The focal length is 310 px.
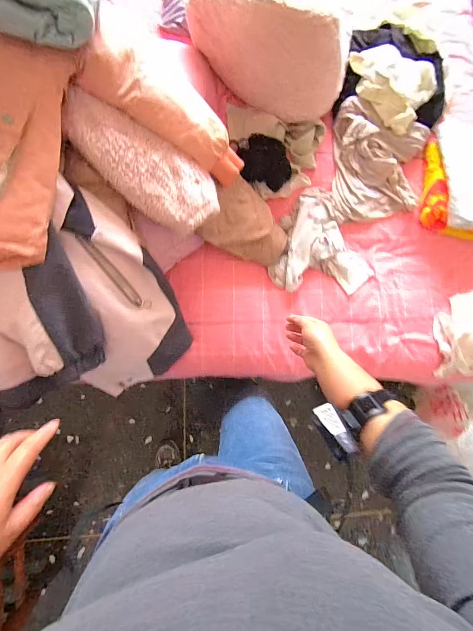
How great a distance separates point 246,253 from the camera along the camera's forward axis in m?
0.683

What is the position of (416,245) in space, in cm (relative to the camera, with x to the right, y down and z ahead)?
(43.3, -16.9, 75.2)

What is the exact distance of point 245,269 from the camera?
71.7 cm

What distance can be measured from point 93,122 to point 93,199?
115 mm

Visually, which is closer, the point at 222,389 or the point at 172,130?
the point at 172,130

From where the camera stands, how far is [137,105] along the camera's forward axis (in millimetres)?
494

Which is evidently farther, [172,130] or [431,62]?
[431,62]

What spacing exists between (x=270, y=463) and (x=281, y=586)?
35.5 cm

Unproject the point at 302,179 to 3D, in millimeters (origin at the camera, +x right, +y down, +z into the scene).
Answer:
(151, -314, 723)

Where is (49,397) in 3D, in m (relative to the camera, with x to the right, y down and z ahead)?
(-0.646, 0.284, 1.083)

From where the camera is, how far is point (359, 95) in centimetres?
72.2

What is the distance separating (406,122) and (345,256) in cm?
32.3

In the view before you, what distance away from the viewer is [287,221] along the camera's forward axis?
723mm

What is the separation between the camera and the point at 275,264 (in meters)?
0.711

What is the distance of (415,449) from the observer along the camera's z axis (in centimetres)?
34.6

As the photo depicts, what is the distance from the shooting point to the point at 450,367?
0.718 meters

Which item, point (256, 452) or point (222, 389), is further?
point (222, 389)

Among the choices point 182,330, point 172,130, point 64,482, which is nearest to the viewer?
point 172,130

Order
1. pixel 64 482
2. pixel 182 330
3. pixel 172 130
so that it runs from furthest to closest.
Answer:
1. pixel 64 482
2. pixel 182 330
3. pixel 172 130

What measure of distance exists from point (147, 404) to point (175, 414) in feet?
0.360

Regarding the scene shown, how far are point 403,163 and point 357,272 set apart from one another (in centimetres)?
29.9

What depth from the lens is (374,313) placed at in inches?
28.55

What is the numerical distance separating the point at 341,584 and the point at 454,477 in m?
0.226
